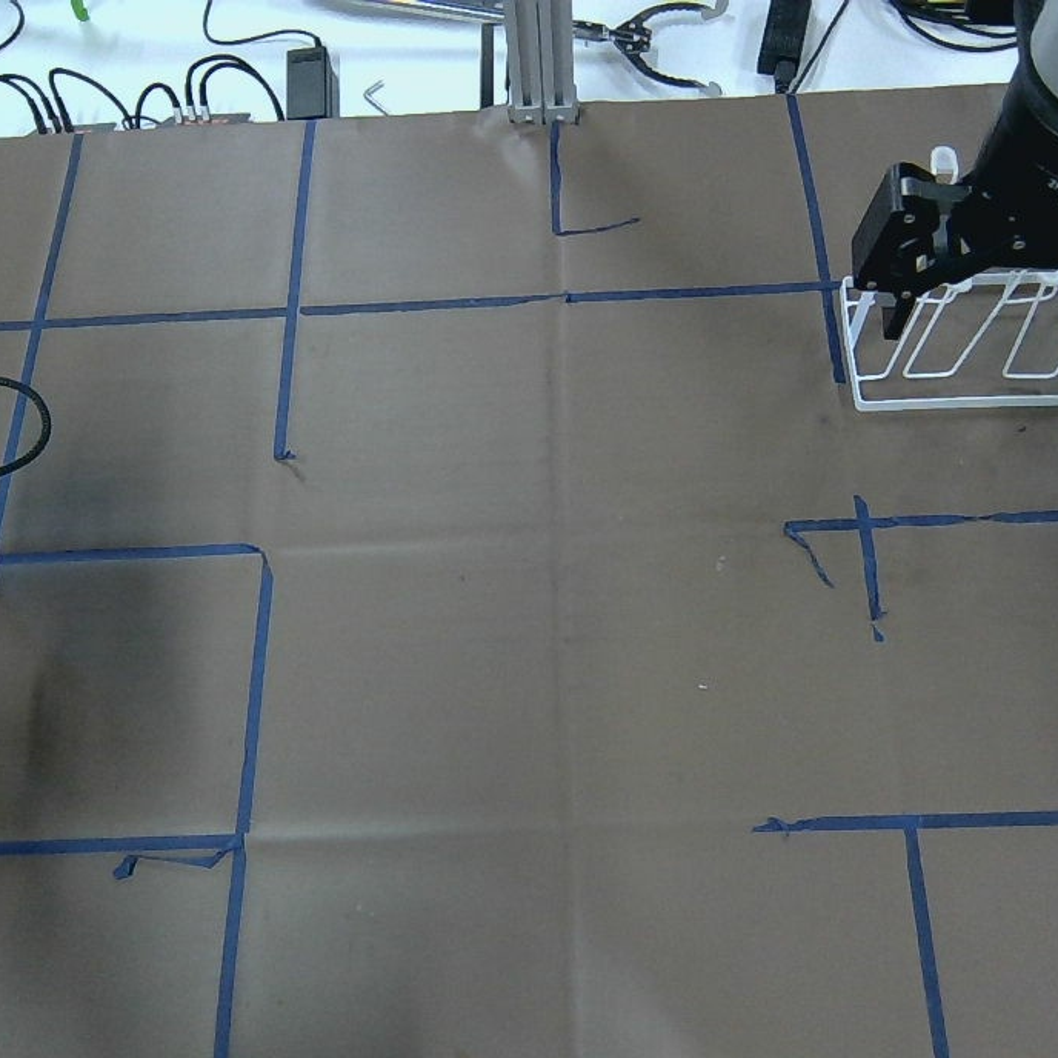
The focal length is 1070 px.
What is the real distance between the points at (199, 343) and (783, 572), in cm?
56.4
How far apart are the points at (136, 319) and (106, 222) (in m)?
0.13
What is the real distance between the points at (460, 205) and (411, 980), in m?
0.70
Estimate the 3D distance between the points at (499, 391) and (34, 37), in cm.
81.2
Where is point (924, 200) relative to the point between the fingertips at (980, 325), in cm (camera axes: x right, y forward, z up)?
-6.0, -8.8, 3.6
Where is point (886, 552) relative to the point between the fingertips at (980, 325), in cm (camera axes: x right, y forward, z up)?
5.0, 30.4, -11.8
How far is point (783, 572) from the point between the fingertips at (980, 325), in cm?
33.3
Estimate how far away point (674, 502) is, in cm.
89.3
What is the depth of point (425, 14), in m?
1.24
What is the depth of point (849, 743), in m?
0.80
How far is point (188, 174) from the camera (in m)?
1.08
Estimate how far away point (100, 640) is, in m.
0.87
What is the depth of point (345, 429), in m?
0.94
